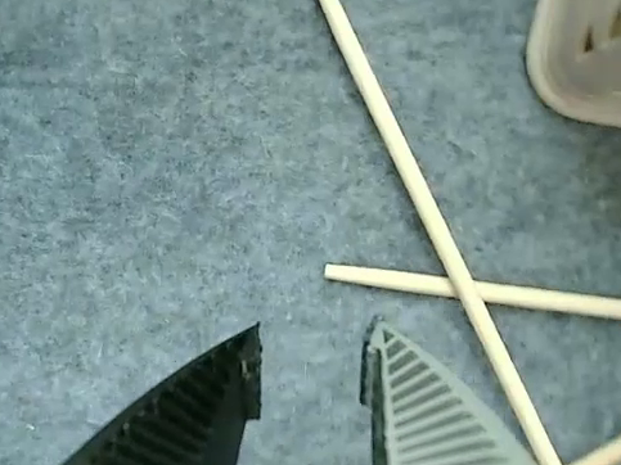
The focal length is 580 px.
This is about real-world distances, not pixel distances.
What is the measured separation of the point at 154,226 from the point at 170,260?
0.039 ft

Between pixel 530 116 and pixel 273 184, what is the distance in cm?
7.9

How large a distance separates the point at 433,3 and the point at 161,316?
127mm

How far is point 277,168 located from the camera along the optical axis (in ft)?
0.595

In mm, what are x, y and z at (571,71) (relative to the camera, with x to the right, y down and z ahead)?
(73, -45, 171)

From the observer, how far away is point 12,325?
0.190 metres

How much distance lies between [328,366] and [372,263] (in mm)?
36

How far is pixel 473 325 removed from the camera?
18.2 cm

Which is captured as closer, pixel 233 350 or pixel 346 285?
pixel 233 350

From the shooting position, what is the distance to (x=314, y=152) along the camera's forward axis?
0.592 feet

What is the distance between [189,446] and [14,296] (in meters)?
0.123

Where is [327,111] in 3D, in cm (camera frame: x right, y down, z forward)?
(0.5, -3.7, 17.9)

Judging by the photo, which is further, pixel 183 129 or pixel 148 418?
pixel 183 129

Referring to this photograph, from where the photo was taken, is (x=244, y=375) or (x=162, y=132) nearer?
(x=244, y=375)

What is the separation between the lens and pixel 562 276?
18.1 cm

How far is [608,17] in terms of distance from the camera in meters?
0.147

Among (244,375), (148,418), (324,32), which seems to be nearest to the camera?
(148,418)

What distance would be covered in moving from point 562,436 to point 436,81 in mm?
117

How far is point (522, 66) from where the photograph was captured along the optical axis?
17.6 centimetres

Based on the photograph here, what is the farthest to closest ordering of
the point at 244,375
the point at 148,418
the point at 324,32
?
1. the point at 324,32
2. the point at 244,375
3. the point at 148,418

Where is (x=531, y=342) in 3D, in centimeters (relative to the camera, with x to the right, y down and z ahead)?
(6.8, 3.4, 18.3)

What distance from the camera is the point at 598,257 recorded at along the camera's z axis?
18.0 cm

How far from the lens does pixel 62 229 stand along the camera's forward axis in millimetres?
186
